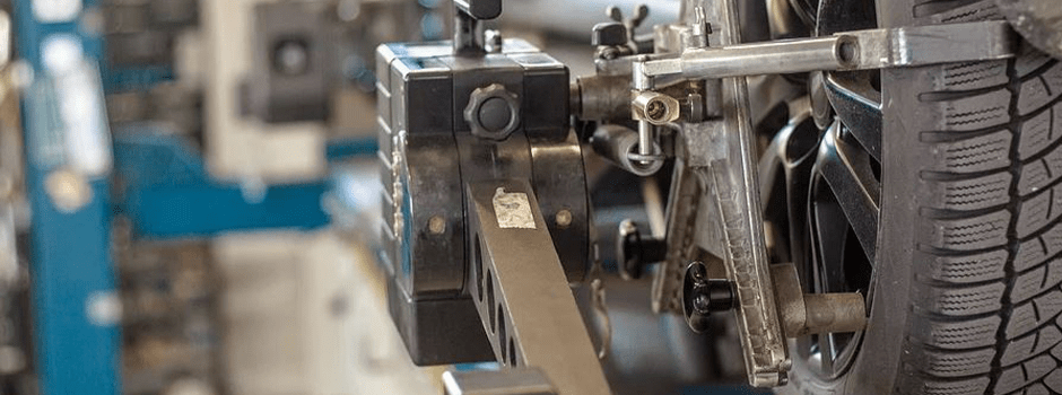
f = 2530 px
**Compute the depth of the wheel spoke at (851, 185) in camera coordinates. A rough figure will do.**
7 ft

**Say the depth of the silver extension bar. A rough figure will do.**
6 ft

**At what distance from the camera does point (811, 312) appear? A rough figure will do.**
7 ft

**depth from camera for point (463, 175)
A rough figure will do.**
7 ft

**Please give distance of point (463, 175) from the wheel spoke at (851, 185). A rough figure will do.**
1 ft

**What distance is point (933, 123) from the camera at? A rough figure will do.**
6 ft

